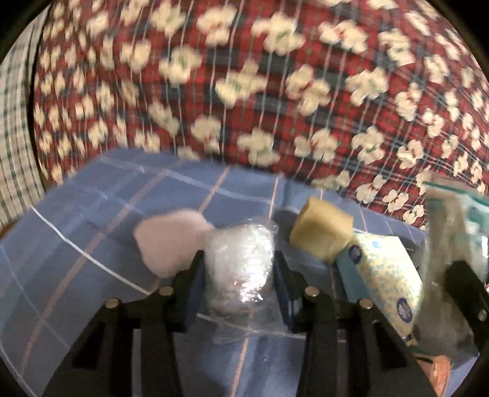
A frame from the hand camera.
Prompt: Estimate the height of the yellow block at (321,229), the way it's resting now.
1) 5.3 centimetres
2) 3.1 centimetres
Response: 1) 5.3 centimetres

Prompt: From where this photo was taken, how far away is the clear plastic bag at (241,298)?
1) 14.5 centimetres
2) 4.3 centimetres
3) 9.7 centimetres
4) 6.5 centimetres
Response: 3) 9.7 centimetres

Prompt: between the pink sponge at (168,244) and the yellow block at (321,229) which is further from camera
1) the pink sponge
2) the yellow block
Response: 2) the yellow block

